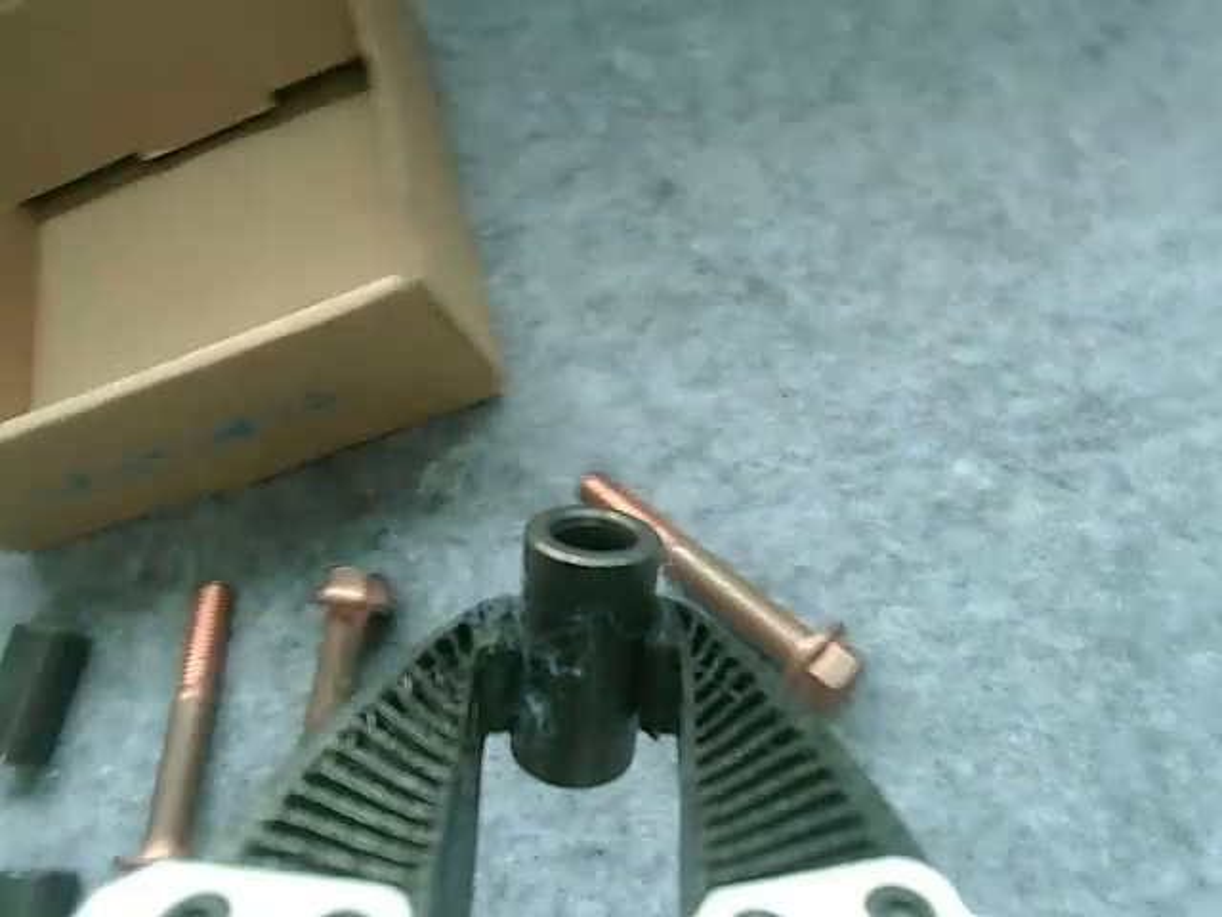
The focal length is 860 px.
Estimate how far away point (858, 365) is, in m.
0.202
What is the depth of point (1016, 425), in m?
0.188
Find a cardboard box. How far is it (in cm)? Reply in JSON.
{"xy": [235, 304], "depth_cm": 25.8}
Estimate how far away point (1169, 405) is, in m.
0.182
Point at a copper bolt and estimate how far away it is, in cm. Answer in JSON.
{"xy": [821, 663], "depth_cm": 16.7}
